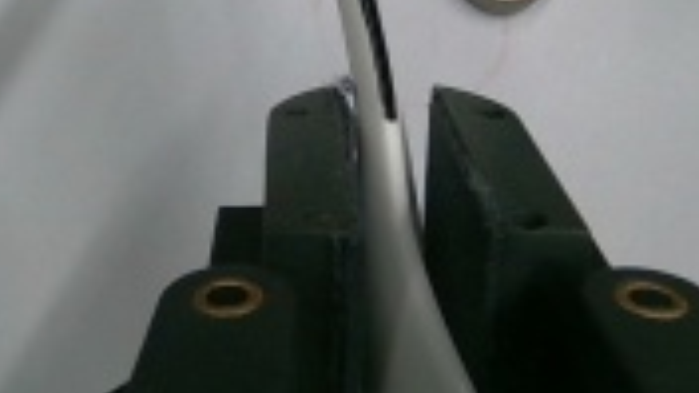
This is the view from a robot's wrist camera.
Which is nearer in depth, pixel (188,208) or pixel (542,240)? Measured from the camera, the closer of pixel (188,208) and pixel (542,240) is pixel (542,240).
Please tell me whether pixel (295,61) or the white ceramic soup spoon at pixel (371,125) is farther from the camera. In this photo, of pixel (295,61) and the white ceramic soup spoon at pixel (371,125), the more distant one is pixel (295,61).
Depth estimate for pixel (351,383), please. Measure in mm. The image puts pixel (351,383) at a depth of 78 millimetres.
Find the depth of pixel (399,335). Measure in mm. The z-distance from the camera to pixel (399,335) is 85 millimetres.
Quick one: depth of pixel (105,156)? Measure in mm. The camera sees pixel (105,156) at a depth of 155 millimetres.
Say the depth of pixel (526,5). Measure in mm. Pixel (526,5) lies at roughly 177 millimetres from the camera.
